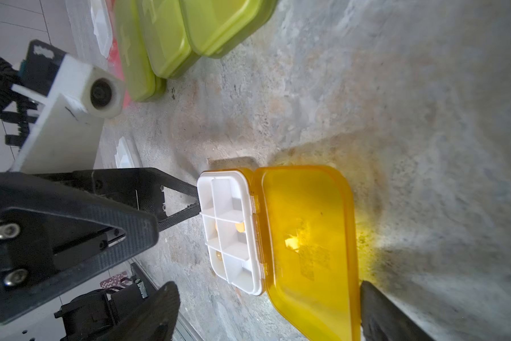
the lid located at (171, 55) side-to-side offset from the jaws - Left 7.7 cm.
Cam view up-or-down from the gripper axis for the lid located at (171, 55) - Up.
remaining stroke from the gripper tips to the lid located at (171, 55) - 11.9 cm.
